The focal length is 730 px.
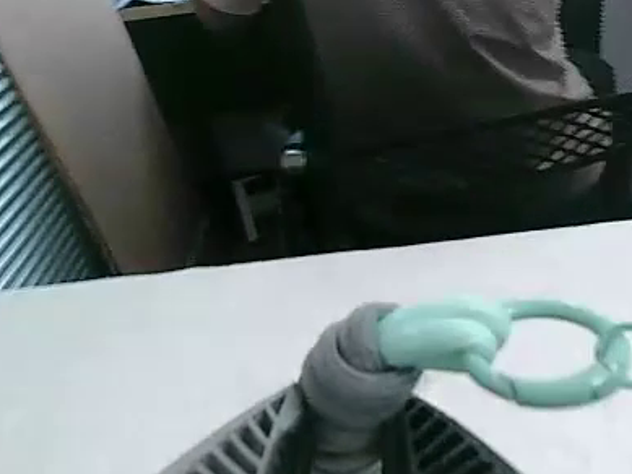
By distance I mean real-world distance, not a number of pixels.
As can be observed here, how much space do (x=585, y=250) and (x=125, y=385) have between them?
293mm

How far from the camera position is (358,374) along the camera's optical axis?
0.116 metres

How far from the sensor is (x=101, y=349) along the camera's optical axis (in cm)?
46.5

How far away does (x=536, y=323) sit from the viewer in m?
0.406

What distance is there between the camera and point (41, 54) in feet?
3.565

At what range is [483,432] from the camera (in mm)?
345

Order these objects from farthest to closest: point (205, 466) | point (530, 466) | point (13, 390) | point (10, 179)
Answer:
point (10, 179) → point (13, 390) → point (530, 466) → point (205, 466)

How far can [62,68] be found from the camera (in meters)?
1.133

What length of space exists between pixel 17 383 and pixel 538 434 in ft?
1.002

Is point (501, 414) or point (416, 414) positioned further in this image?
point (501, 414)

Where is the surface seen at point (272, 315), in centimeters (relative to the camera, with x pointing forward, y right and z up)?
(46.1, -2.7, -4.9)

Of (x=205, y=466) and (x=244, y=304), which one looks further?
(x=244, y=304)

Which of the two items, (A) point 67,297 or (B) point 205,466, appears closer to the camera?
(B) point 205,466

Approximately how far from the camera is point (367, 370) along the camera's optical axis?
11.6 cm

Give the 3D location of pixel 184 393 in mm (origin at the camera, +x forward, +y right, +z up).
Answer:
(413, -73, -88)

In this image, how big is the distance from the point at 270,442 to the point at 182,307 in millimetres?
387

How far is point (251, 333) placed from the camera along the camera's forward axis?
1.476ft

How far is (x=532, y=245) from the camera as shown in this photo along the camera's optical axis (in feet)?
1.553

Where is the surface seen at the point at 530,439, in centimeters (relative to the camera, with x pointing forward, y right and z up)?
(33.7, 10.1, -9.5)

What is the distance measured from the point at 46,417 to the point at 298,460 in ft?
1.123

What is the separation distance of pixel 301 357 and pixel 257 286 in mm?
87

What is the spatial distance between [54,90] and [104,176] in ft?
0.525

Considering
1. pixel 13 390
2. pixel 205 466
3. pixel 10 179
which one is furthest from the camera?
pixel 10 179
